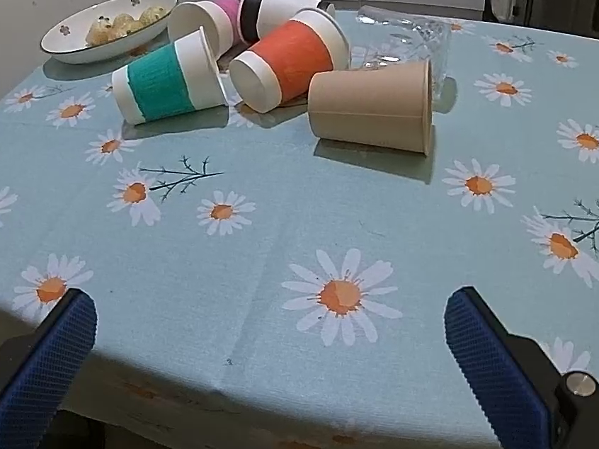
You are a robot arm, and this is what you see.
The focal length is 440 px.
Of the tan cup near (380,105) and the teal-banded paper cup near (175,79), the one in front from the camera's view is the tan cup.
